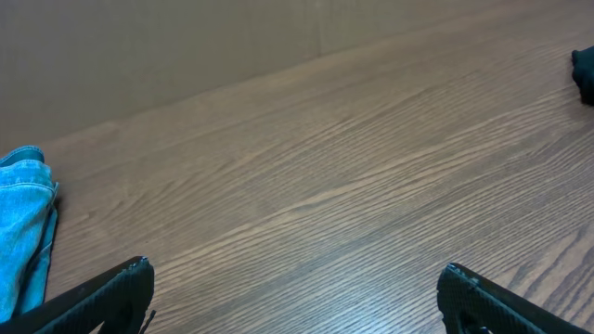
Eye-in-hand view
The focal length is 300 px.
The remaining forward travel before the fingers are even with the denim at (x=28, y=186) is 21.2 cm.
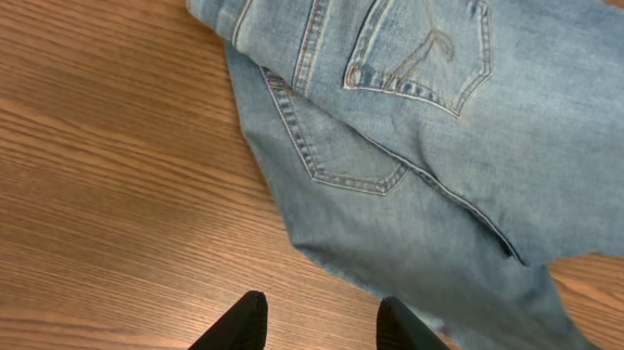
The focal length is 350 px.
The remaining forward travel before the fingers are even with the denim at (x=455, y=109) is 24.3 cm.
